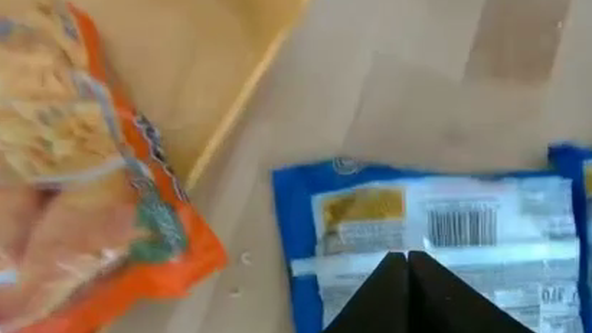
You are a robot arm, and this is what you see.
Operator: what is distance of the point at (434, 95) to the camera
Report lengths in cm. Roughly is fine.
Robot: Somewhere near 24 cm.
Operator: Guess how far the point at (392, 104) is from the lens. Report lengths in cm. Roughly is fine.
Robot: The point at (392, 104) sits about 23 cm away.
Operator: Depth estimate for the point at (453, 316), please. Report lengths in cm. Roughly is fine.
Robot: It's roughly 7 cm from the lens.
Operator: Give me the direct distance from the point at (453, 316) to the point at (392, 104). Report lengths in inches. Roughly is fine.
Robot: Close to 7 in.
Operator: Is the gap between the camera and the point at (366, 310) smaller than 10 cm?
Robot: Yes
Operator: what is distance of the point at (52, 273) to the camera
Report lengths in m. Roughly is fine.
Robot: I'd say 0.14 m.
